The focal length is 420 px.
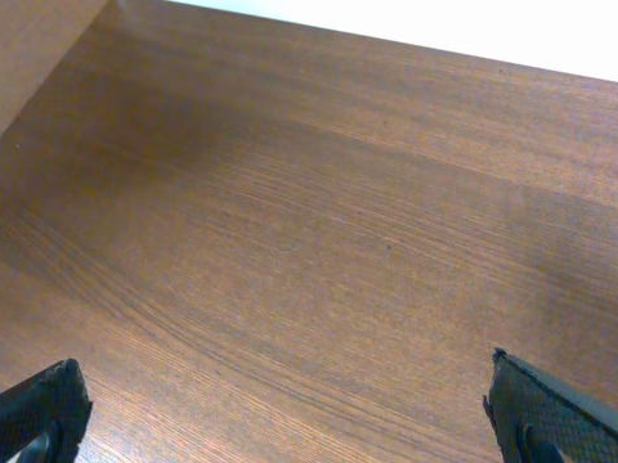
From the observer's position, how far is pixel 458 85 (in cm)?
47.4

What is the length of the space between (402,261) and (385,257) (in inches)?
0.62

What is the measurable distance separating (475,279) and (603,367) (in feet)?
0.376

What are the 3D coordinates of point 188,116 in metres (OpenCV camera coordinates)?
(-0.149, -0.142, 0.511)

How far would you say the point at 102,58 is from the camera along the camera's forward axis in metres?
0.580

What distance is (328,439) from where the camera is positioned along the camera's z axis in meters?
0.343

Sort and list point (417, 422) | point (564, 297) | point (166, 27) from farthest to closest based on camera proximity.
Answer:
point (166, 27), point (564, 297), point (417, 422)

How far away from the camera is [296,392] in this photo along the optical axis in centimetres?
36.2

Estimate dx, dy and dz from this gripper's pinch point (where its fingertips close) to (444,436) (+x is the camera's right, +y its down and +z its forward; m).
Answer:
(0.112, 0.129, 0.238)

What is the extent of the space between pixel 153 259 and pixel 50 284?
4.67 inches

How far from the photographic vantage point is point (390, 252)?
0.403 metres

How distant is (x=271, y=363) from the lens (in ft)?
1.230

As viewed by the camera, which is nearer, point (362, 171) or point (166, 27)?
point (362, 171)

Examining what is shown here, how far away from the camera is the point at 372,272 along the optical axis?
39.8 centimetres

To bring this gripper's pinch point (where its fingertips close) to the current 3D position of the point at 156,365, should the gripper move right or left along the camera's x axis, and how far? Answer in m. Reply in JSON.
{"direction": "left", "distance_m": 0.139}

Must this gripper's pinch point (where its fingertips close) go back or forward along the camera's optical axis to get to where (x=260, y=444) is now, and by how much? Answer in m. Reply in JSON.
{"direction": "forward", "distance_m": 0.253}

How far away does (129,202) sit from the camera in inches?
18.49

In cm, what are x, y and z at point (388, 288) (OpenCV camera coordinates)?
(7.3, 5.3, 38.9)

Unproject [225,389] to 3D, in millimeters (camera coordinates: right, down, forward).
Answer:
(-74, 141, 370)

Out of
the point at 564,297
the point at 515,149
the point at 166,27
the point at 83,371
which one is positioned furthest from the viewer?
the point at 166,27

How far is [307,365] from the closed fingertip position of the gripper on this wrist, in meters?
0.288

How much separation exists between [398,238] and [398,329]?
88 millimetres

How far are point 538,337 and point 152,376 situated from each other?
0.343m

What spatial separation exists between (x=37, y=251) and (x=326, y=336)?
1.116 ft

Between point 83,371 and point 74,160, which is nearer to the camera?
point 83,371

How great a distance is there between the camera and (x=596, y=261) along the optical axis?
37.4cm

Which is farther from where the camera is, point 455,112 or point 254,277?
point 455,112
